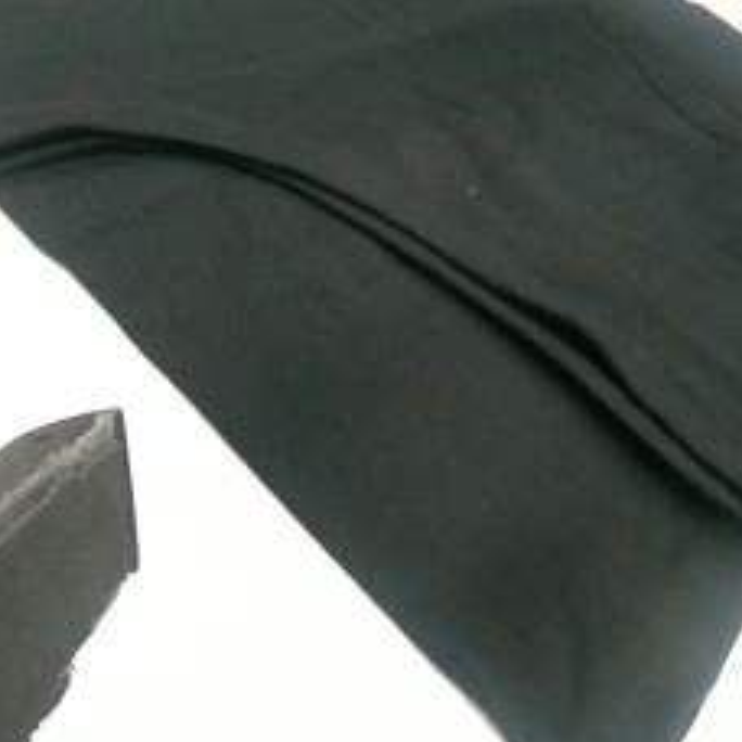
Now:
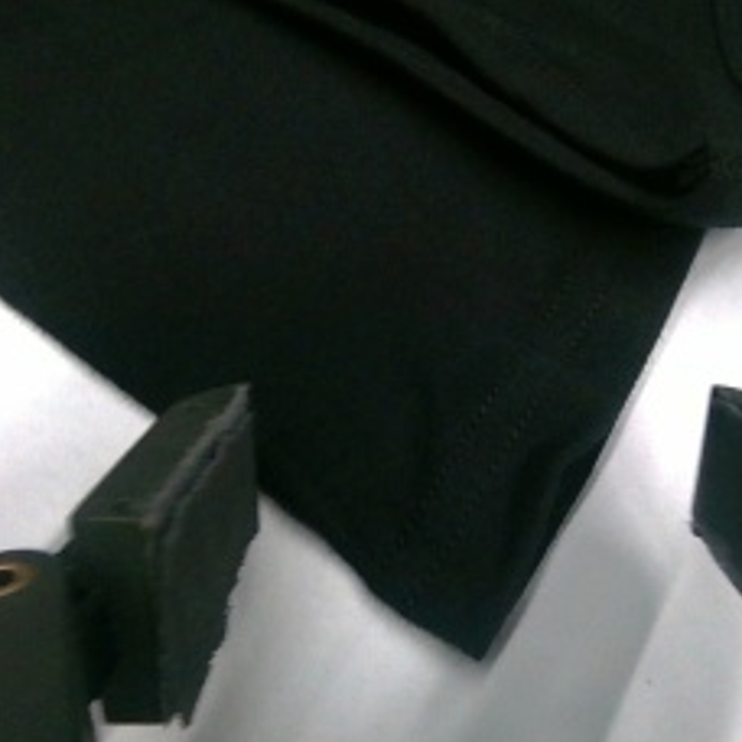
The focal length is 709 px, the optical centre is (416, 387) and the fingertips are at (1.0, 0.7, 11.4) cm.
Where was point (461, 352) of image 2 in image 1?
[607, 604]
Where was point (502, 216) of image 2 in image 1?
[638, 499]
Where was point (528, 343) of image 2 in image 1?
[655, 605]
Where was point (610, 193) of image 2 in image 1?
[724, 502]
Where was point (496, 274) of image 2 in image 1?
[632, 545]
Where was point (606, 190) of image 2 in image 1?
[722, 499]
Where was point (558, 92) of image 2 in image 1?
[685, 412]
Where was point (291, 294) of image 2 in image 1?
[483, 533]
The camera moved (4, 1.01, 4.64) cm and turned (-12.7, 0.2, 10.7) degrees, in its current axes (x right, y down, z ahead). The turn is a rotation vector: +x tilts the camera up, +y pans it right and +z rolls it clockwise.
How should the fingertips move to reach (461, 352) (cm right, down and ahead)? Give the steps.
Match in image 1: (607, 604)
Lens distortion: small
Without the rotation = (607, 604) rotated by (12.7, -0.2, -10.7) degrees = (619, 404)
Shift in x = 619 - 461 = 158 px
Pixels from centre = 619 - 416 = 203 px
Depth = (focal length · move right - pixels from centre · move ahead) / shift = (709 · 4 - 203 · 4.64) / 158 = (2836 - 941.92) / 158 = 1894.08 / 158 = 12.0 cm
Right of the camera = (x - centre x) · depth / focal length = (461 - 416) · 12.0 / 709 = 0.8 cm
Down from the camera = (y - centre y) · depth / focal length = (352 - 387) · 12.0 / 709 = -0.6 cm
Offset = (right, down, depth) - fingertips = (0.8, -0.6, 12.0) - (1.0, 0.7, 11.4) = (-0.2, -1.3, 0.6) cm
Would the fingertips close on that exact spot? maybe
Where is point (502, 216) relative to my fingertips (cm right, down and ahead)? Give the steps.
Match in image 1: (638, 499)
Lens distortion: small
Without the rotation = (638, 499) rotated by (12.7, -0.2, -10.7) degrees = (637, 299)
Shift in x = 637 - 502 = 135 px
Pixels from centre = 637 - 416 = 221 px
Depth = (focal length · move right - pixels from centre · move ahead) / shift = (709 · 4 - 221 · 4.64) / 135 = (2836 - 1025.44) / 135 = 1810.56 / 135 = 13.4 cm
Right of the camera = (x - centre x) · depth / focal length = (502 - 416) · 13.4 / 709 = 1.6 cm
Down from the camera = (y - centre y) · depth / focal length = (216 - 387) · 13.4 / 709 = -3.2 cm
Offset = (right, down, depth) - fingertips = (1.6, -3.2, 13.4) - (1.0, 0.7, 11.4) = (0.6, -3.9, 2.0) cm
Would the fingertips close on that exact spot? no
